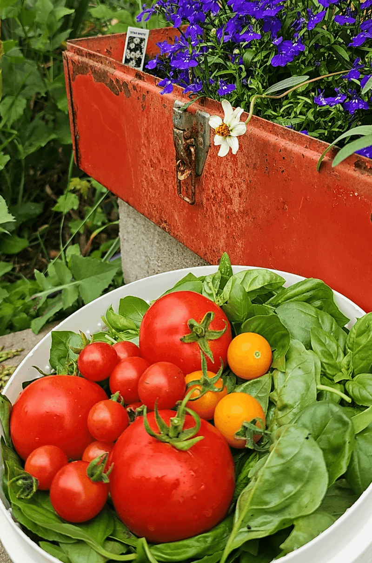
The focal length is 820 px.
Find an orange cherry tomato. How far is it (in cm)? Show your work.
Location: (237, 416)
Edge pixels: (227, 443), (247, 393)
Apparent size = sqrt((247 - 227)^2 + (443 - 393)^2) = 54 px
Physical size: about 2.8 cm
Depth = focal length * physical size / apparent size = 820 * 2.8 / 54 = 42.5 cm
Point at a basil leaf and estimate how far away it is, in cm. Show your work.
Location: (275, 486)
Edge pixels: (223, 562), (314, 441)
Apparent size = sqrt((314 - 223)^2 + (562 - 441)^2) = 151 px
Physical size: about 7.4 cm
Depth = focal length * physical size / apparent size = 820 * 7.4 / 151 = 40.2 cm
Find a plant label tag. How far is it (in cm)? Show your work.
Location: (135, 47)
Edge pixels: (133, 67), (138, 28)
Apparent size = sqrt((138 - 133)^2 + (67 - 28)^2) = 39 px
Physical size: about 3.4 cm
Depth = focal length * physical size / apparent size = 820 * 3.4 / 39 = 71.5 cm
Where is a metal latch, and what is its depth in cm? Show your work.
Location: (190, 147)
Edge pixels: (183, 104), (190, 204)
Apparent size = sqrt((190 - 183)^2 + (204 - 104)^2) = 100 px
Physical size: about 7.4 cm
Depth = focal length * physical size / apparent size = 820 * 7.4 / 100 = 60.7 cm
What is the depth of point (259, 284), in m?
0.495
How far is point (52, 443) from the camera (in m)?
0.436
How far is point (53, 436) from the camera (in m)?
0.435
